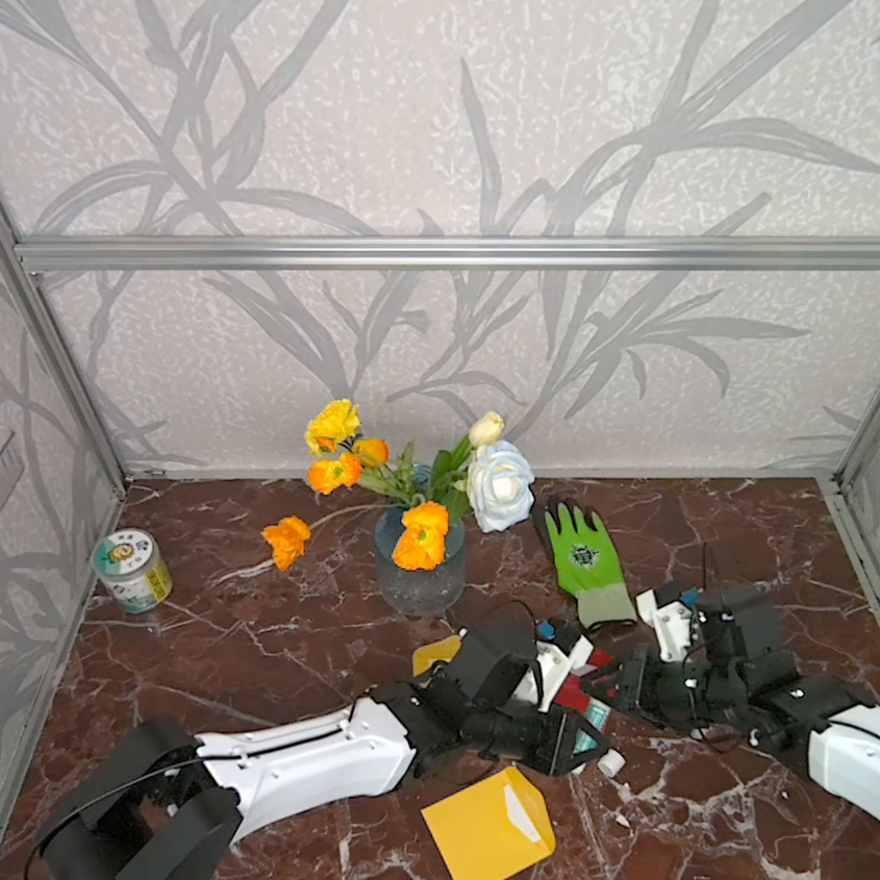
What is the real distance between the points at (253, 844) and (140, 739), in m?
0.44
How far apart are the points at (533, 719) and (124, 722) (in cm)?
55.1
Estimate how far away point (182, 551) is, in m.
1.14
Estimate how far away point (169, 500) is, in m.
1.21
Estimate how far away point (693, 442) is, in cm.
123.7
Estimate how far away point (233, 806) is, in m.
0.46
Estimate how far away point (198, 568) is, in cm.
112.3
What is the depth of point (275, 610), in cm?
107.4
